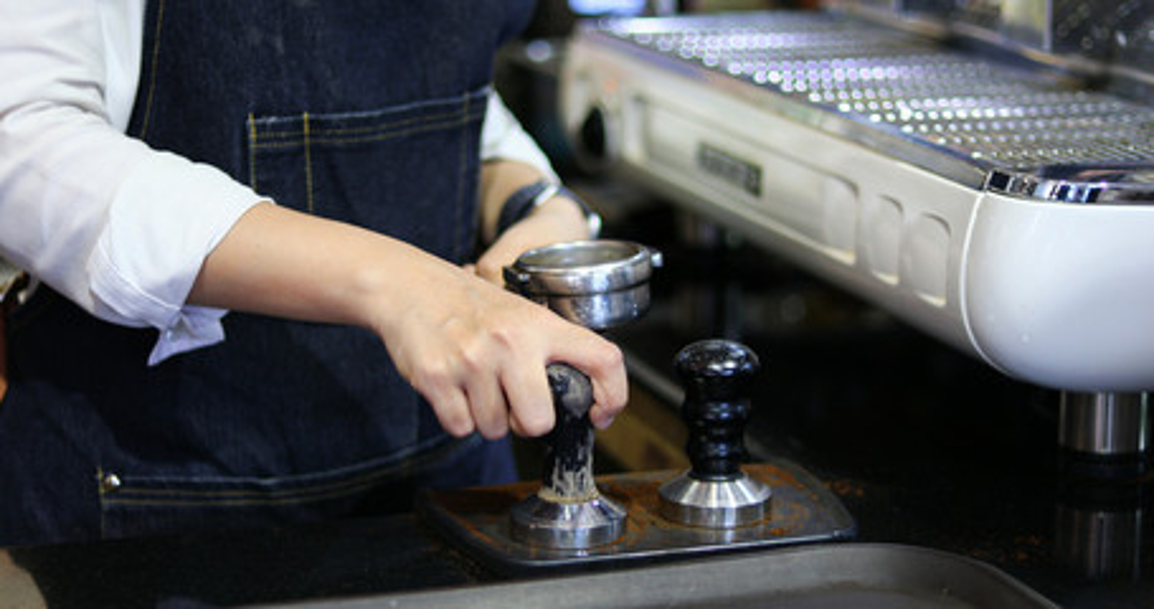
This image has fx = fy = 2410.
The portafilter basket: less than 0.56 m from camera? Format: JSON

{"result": false}

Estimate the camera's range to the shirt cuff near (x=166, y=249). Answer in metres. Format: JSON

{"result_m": 1.23}

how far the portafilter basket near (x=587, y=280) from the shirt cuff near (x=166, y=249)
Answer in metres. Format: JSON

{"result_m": 0.22}

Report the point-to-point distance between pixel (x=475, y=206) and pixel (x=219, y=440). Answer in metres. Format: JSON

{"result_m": 0.24}

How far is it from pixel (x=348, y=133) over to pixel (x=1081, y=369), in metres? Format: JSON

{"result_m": 0.46}

